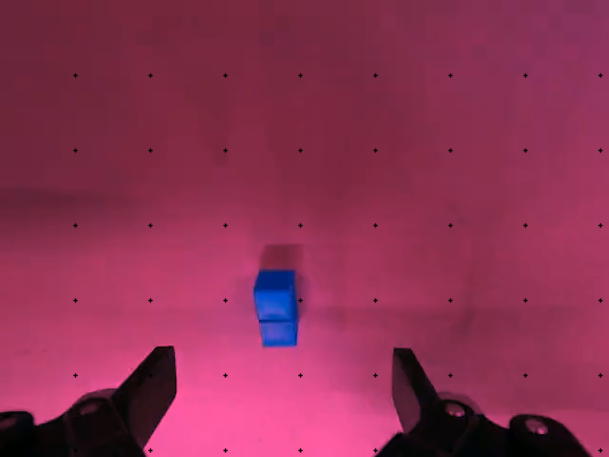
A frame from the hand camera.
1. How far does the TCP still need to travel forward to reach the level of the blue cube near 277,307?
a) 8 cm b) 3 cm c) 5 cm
b
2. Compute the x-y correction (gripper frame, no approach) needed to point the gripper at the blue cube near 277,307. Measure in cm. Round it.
1 cm to the left, then 1 cm up
